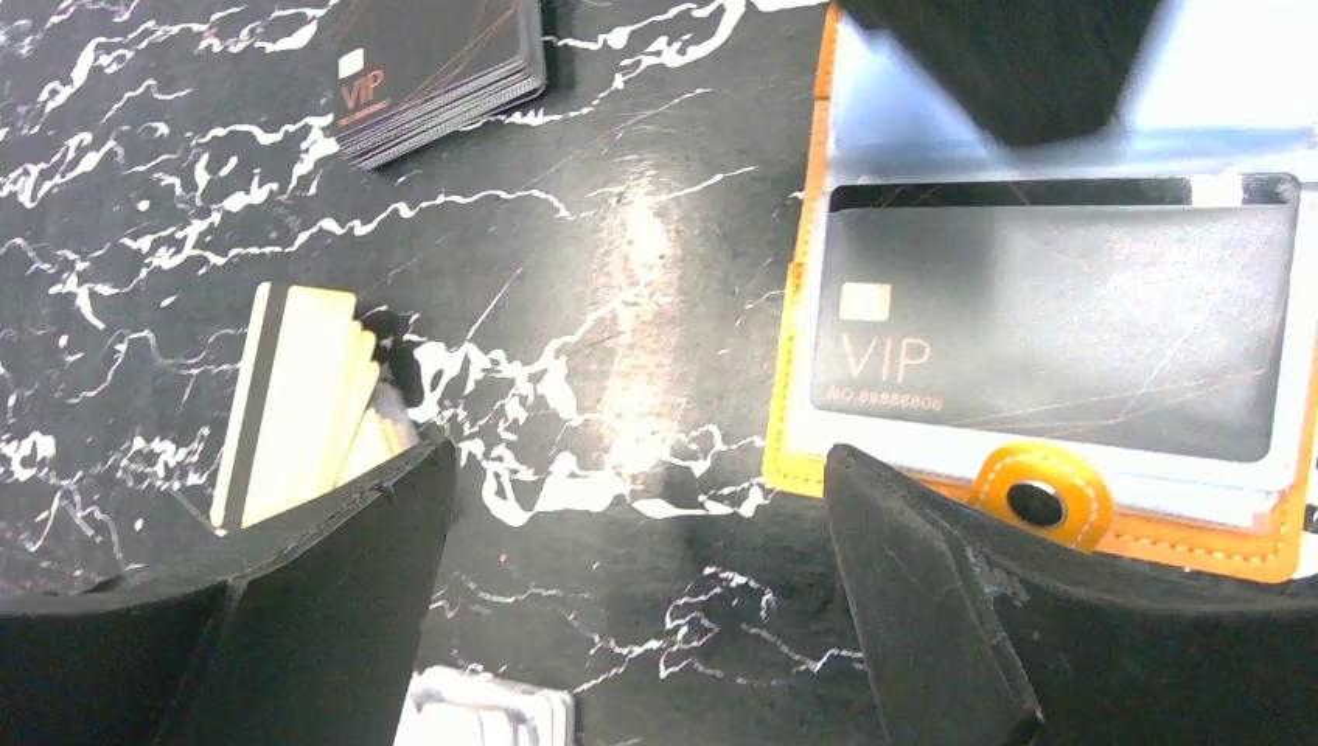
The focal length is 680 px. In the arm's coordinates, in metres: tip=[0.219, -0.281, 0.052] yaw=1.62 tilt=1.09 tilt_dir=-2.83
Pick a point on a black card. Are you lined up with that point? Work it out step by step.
Black card: at (1049, 310)
Spot straight below the gripper: (700, 463)
Offset right in the picture ≈ 0.084 m
Offset up in the picture ≈ 0.030 m
Picture right, in the arm's axes = (cos(yaw), sin(yaw)) = (cos(1.62), sin(1.62)) = (-0.049, 0.999)
Picture up, in the arm's axes = (-sin(yaw), cos(yaw)) = (-0.999, -0.049)
Move = offset right × picture right + offset up × picture up = 0.084 × (-0.049, 0.999) + 0.030 × (-0.999, -0.049) = (-0.034, 0.082) m
Target = tip + move = (0.219, -0.281) + (-0.034, 0.082) = (0.185, -0.199) m
Length of the move = √((-0.034)² + 0.082²) = 0.089 m
Lined up (within 0.02 m)? 0.089 ≥ 0.02, so no
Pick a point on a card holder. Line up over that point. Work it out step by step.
Card holder: at (1242, 428)
Spot straight below the gripper: (700, 463)
Offset right in the picture ≈ 0.113 m
Offset up in the picture ≈ 0.005 m
Picture right, in the arm's axes = (cos(yaw), sin(yaw)) = (cos(1.62), sin(1.62)) = (-0.049, 0.999)
Picture up, in the arm's axes = (-sin(yaw), cos(yaw)) = (-0.999, -0.049)
Move = offset right × picture right + offset up × picture up = 0.113 × (-0.049, 0.999) + 0.005 × (-0.999, -0.049) = (-0.011, 0.113) m
Target = tip + move = (0.219, -0.281) + (-0.011, 0.113) = (0.208, -0.168) m
Length of the move = √((-0.011)² + 0.113²) = 0.114 m
Lined up to begin with (within 0.02 m)? 0.114 ≥ 0.02, so no
